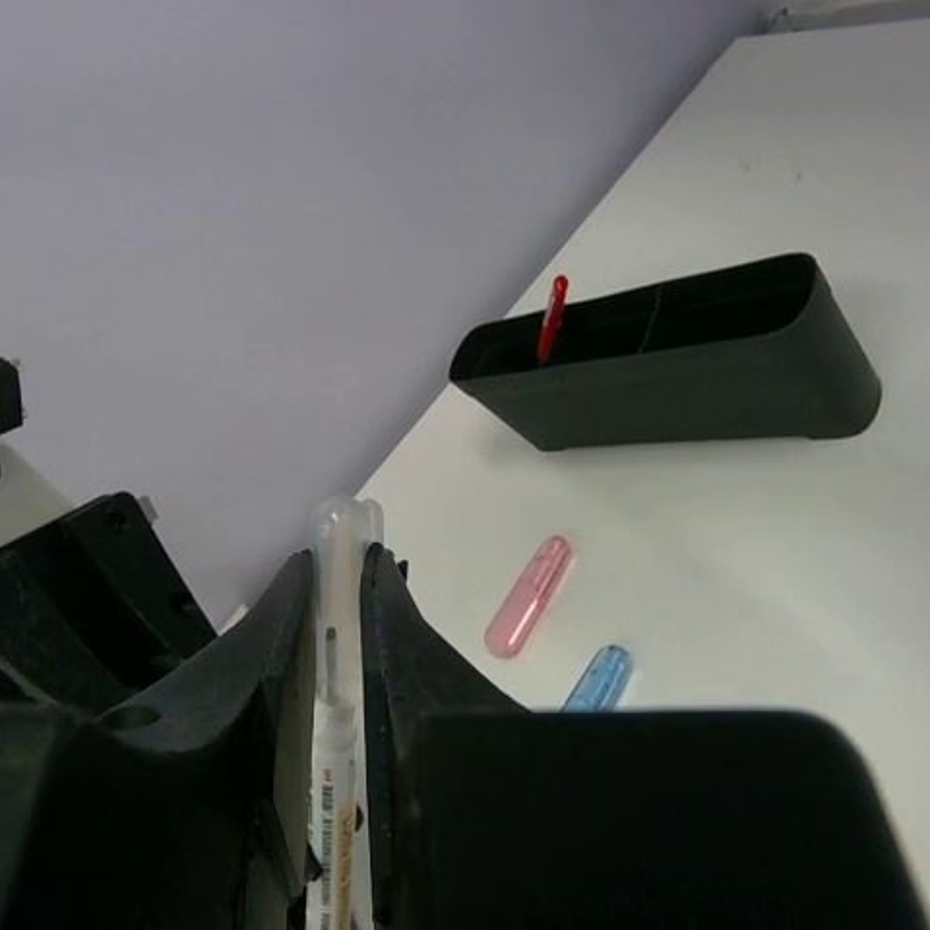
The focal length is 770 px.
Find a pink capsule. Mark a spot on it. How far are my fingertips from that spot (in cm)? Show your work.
Where the fingertips would meet: at (343, 569), depth: about 14.9 cm
Pink capsule: at (524, 609), depth: about 48.6 cm
Ahead = object depth - fingertip depth = 48.6 - 14.9 = 33.7 cm
Right of the fingertips: about 10.3 cm
Down from the fingertips: about 6.9 cm
Distance = sqrt(ahead^2 + right^2 + down^2) = sqrt(33.7^2 + 10.3^2 + 6.9^2) = 35.9 cm
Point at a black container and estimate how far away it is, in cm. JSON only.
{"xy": [735, 353], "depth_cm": 36.9}
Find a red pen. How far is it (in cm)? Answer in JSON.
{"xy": [553, 314], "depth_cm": 46.2}
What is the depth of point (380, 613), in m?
0.108
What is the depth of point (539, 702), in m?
0.453
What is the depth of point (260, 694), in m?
0.082
